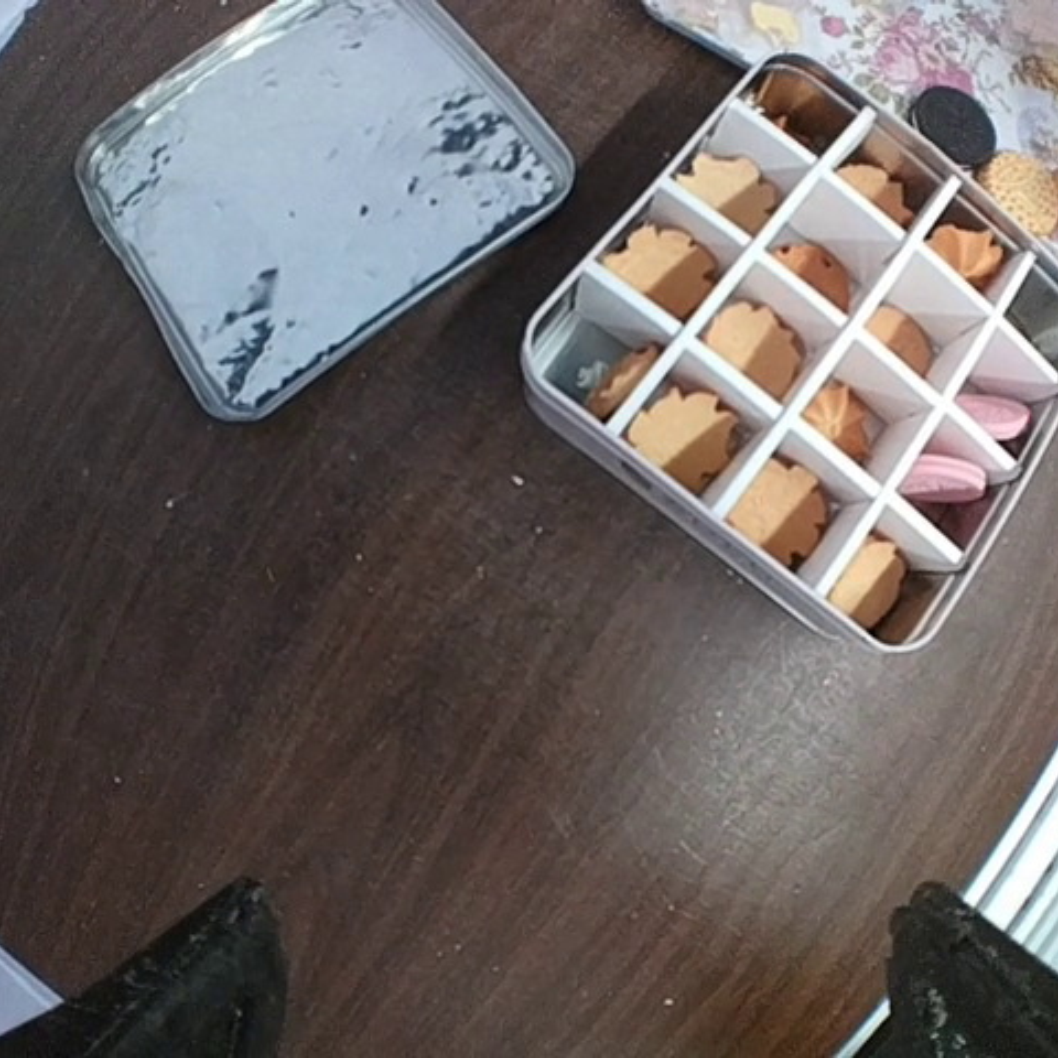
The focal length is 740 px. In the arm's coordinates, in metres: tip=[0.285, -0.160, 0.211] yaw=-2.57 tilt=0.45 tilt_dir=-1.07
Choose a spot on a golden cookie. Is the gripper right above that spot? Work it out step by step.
Golden cookie: pixel (1017, 181)
Going straight down, the gripper lands at: (568, 693)
Error right in the picture ≈ 0.218 m
Error up in the picture ≈ 0.241 m
Picture right, in the arm's axes = (cos(yaw), sin(yaw)) = (cos(-2.57), sin(-2.57)) = (-0.841, -0.541)
Picture up, in the arm's axes = (-sin(yaw), cos(yaw)) = (0.541, -0.841)
Move = error right × picture right + error up × picture up = 0.218 × (-0.841, -0.541) + 0.241 × (0.541, -0.841) = (-0.053, -0.321) m
New position = tip + move = (0.285, -0.160) + (-0.053, -0.321) = (0.232, -0.481) m
Distance to move = √((-0.053)² + (-0.321)²) = 0.325 m
Lined up (within 0.02 m)? 0.325 ≥ 0.02, so no
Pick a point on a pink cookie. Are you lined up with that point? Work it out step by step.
Pink cookie: pixel (940, 479)
Going straight down, the gripper lands at: (568, 693)
Error right in the picture ≈ 0.139 m
Error up in the picture ≈ 0.085 m
Picture right, in the arm's axes = (cos(yaw), sin(yaw)) = (cos(-2.57), sin(-2.57)) = (-0.841, -0.541)
Picture up, in the arm's axes = (-sin(yaw), cos(yaw)) = (0.541, -0.841)
Move = error right × picture right + error up × picture up = 0.139 × (-0.841, -0.541) + 0.085 × (0.541, -0.841) = (-0.071, -0.147) m
New position = tip + move = (0.285, -0.160) + (-0.071, -0.147) = (0.214, -0.307) m
Distance to move = √((-0.071)² + (-0.147)²) = 0.163 m
Lined up (within 0.02 m)? 0.163 ≥ 0.02, so no
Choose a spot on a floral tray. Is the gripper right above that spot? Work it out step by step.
Floral tray: pixel (900, 49)
Going straight down, the gripper lands at: (568, 693)
Error right in the picture ≈ 0.168 m
Error up in the picture ≈ 0.318 m
Picture right, in the arm's axes = (cos(yaw), sin(yaw)) = (cos(-2.57), sin(-2.57)) = (-0.841, -0.541)
Picture up, in the arm's axes = (-sin(yaw), cos(yaw)) = (0.541, -0.841)
Move = error right × picture right + error up × picture up = 0.168 × (-0.841, -0.541) + 0.318 × (0.541, -0.841) = (0.031, -0.358) m
New position = tip + move = (0.285, -0.160) + (0.031, -0.358) = (0.316, -0.518) m
Distance to move = √(0.031² + (-0.358)²) = 0.359 m
Lined up (within 0.02 m)? 0.359 ≥ 0.02, so no
